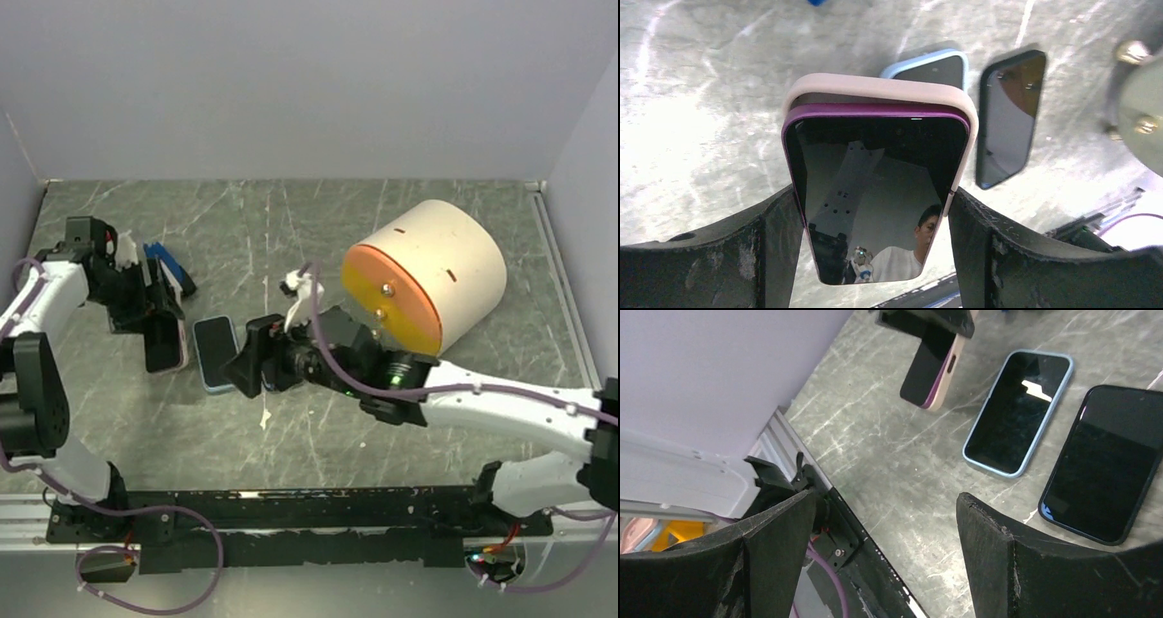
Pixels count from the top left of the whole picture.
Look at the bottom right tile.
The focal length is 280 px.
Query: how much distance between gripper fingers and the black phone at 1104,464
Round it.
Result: approx. 9 in
